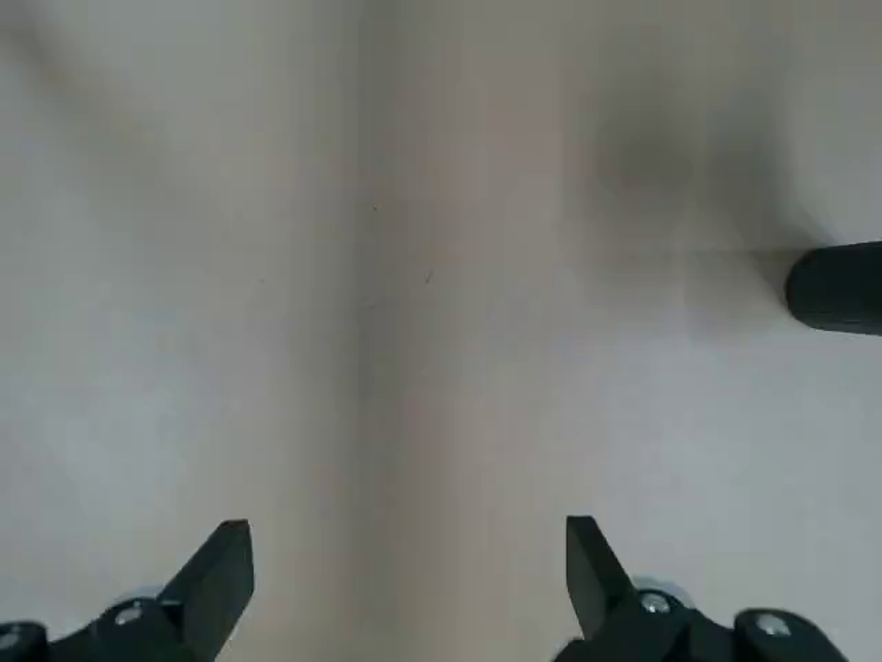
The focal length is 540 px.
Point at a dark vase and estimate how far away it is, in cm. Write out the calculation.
Location: (838, 288)
Opposite edges: (833, 247), (833, 330)
Size in pixels = 330 - 247 = 83 px
Real size ≈ 8.5 cm
Distance = focal length * real size / size in pixels = 540 * 8.5 / 83 = 55.3 cm
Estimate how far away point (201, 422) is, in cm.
62.9
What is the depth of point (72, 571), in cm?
64.5
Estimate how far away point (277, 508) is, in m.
0.64
